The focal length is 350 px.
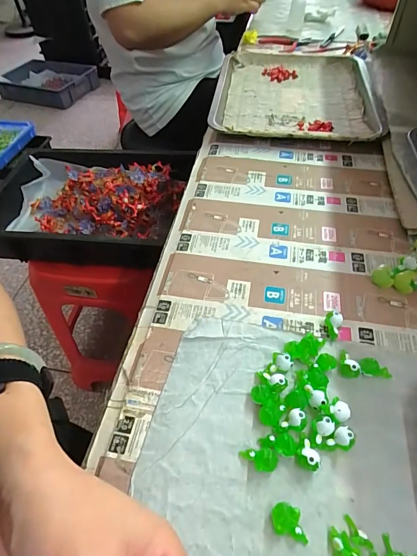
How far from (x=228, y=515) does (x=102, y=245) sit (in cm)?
52.6

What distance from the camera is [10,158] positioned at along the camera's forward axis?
2006 mm

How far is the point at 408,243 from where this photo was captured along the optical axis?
385mm

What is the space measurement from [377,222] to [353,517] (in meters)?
0.303

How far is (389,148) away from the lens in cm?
47.7

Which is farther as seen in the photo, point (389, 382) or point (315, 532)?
point (389, 382)

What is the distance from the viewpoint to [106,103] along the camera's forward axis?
2520 millimetres

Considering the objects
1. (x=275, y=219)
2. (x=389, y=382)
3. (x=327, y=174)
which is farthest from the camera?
(x=327, y=174)

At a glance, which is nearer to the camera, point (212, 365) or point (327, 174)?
point (212, 365)

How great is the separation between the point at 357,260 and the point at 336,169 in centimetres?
16.8

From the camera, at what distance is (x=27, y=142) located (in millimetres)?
2146

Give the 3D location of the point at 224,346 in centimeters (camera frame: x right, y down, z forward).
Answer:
(1.4, 6.1, 31.3)

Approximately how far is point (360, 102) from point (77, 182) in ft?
1.984

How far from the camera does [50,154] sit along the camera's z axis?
0.887m

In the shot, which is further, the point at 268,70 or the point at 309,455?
the point at 268,70

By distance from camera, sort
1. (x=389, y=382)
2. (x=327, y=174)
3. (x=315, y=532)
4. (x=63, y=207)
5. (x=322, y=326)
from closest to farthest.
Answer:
(x=315, y=532)
(x=389, y=382)
(x=322, y=326)
(x=327, y=174)
(x=63, y=207)

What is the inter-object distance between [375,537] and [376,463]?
0.045 m

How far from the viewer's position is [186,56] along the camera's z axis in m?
0.939

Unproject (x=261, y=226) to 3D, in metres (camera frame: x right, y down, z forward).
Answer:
(0.062, -0.060, 0.409)

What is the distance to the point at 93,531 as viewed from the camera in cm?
13.9

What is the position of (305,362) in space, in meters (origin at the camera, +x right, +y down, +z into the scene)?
(0.082, 0.071, 0.295)

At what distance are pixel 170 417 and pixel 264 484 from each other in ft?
0.272

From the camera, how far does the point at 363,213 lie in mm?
421
